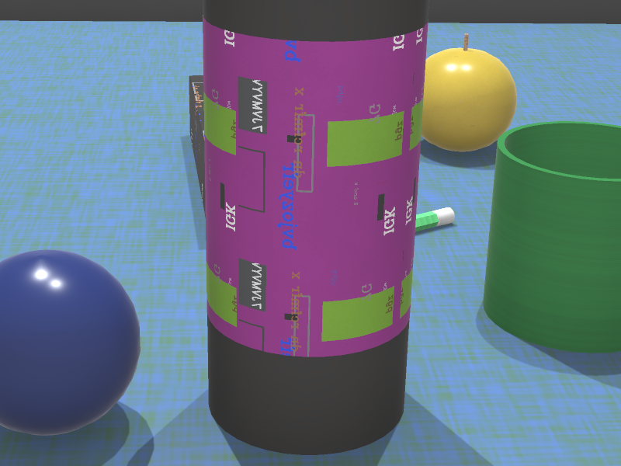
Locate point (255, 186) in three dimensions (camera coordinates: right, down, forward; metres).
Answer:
(-0.018, -0.015, 0.373)

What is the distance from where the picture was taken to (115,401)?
40.7 cm

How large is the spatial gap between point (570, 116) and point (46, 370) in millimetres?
519

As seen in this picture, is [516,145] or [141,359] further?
[516,145]

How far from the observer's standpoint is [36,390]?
38.2 centimetres

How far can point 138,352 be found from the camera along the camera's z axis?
0.41 meters

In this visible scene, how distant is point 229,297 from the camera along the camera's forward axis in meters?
0.40

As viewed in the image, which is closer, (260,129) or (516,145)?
(260,129)

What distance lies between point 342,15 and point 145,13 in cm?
74.0

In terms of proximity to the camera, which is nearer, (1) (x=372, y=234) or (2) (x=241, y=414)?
(1) (x=372, y=234)

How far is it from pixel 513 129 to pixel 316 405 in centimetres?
18.0

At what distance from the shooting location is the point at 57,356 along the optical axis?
381mm

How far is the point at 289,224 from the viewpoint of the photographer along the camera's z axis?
1.227 ft

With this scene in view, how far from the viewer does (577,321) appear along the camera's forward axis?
47.8 centimetres

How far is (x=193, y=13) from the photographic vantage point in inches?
41.72

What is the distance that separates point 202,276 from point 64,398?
166mm

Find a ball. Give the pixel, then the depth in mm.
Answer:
[62, 342], 381 mm

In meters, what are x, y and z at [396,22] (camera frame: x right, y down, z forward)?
(0.027, -0.066, 0.357)
